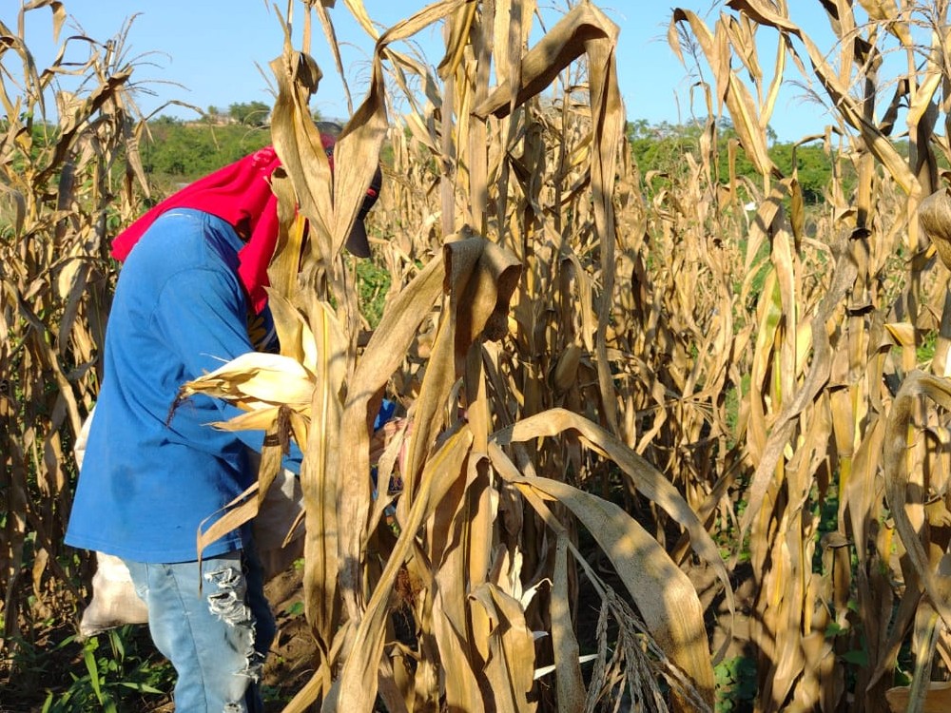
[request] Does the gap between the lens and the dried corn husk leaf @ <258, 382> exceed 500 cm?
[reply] no
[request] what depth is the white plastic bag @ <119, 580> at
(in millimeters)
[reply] 2801 mm
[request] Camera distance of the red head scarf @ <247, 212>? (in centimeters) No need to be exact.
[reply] 268 cm
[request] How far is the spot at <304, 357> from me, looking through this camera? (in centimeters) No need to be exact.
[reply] 209 cm
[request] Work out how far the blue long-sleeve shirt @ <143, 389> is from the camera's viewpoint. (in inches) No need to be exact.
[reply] 103 in
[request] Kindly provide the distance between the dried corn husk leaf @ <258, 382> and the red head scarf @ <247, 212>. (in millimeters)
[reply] 686 mm
